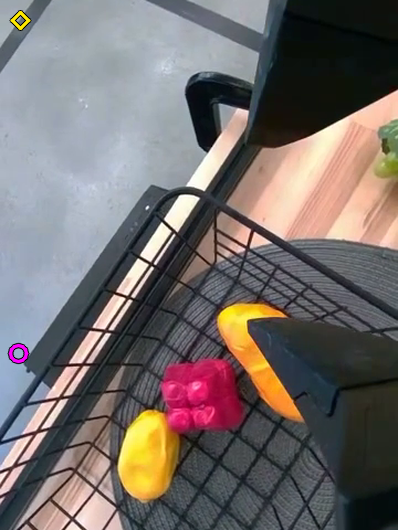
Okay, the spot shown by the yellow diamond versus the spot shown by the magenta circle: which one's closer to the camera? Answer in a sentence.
The spot shown by the magenta circle is nearer the lens.
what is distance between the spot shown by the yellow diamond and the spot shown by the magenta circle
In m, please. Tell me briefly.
About 1.37 m, straight-line.
